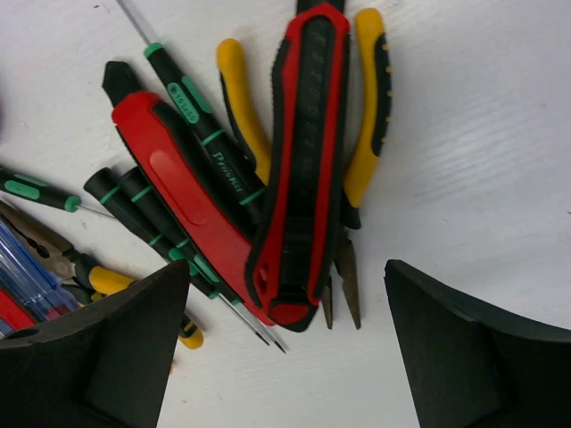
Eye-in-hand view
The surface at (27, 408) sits 0.06m from the camera.
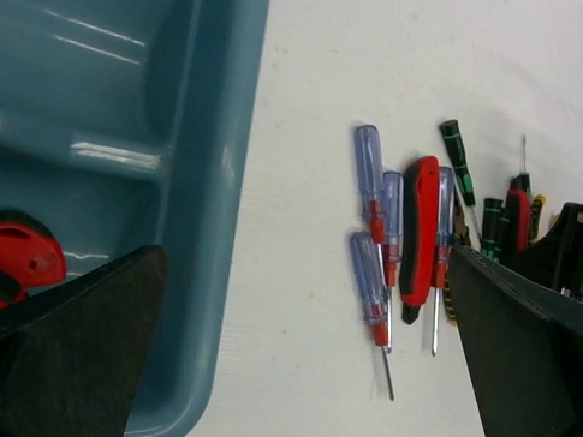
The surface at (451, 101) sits 0.47m from the camera.
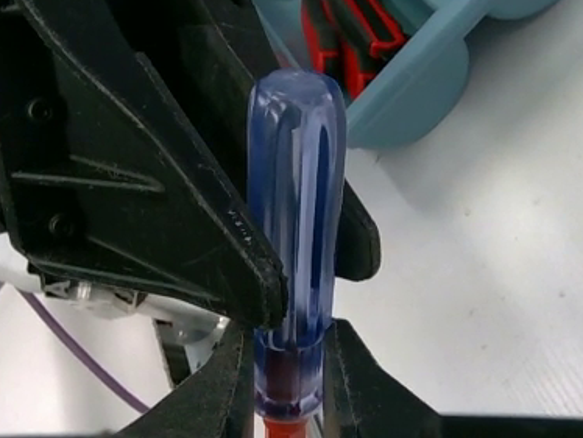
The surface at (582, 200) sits 0.36m from the camera.
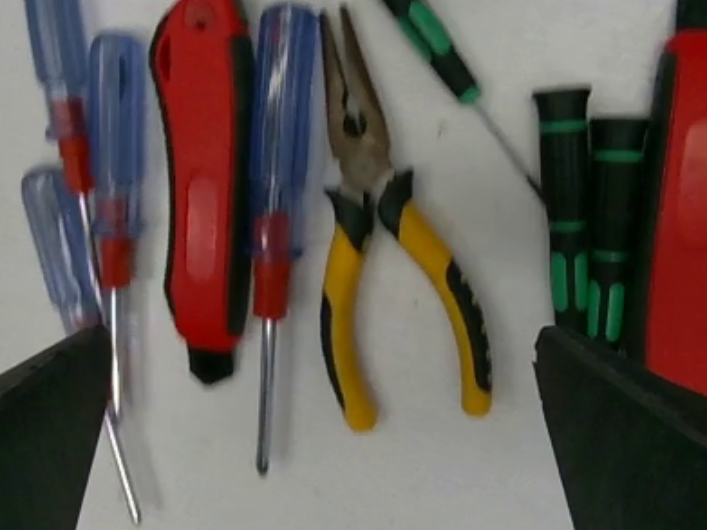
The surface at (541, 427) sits 0.28m from the camera.
